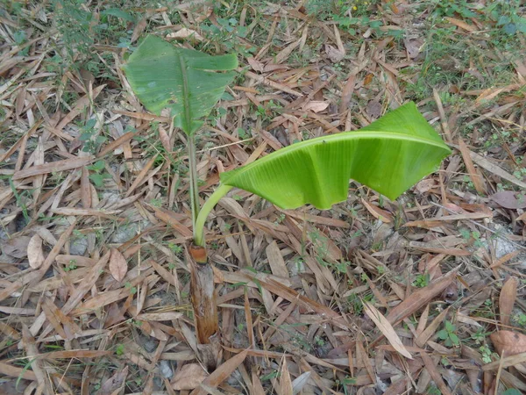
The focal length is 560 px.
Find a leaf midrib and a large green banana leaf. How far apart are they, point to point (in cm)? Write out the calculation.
Leaf midrib: pixel (336, 138), depth ≈ 87.2 cm
Large green banana leaf: pixel (345, 161), depth ≈ 88.5 cm
Difference across the image ≈ 3.8 cm
Depth difference = 88.5 − 87.2 = 1.3 cm
Distance = √(difference across the image² + depth difference²) = √(3.8² + 1.3²) = 4.0 cm
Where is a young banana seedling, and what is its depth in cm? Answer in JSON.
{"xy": [279, 169], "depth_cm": 88.9}
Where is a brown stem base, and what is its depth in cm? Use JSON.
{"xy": [203, 296], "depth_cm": 96.1}
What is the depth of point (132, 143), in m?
1.38
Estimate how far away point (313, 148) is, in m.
0.87
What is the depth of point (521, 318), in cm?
116.4
